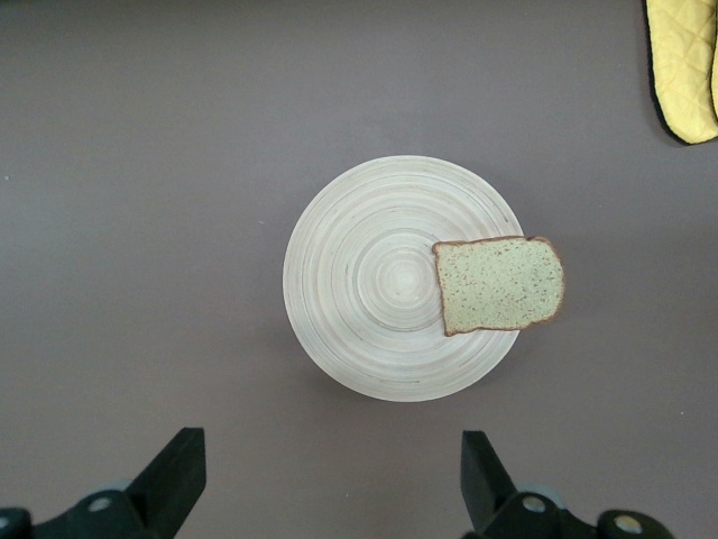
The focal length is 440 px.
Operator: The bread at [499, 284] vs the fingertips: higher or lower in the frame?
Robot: The bread at [499, 284] is higher in the frame.
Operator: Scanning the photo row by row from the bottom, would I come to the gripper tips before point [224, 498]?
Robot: No.
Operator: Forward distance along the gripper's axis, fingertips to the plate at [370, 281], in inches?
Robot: About 15.3 in along the axis.
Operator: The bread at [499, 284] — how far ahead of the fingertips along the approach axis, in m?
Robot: 0.341 m forward.
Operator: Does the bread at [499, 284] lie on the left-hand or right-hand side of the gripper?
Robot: Right, no doubt.
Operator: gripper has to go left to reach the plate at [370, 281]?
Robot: No.
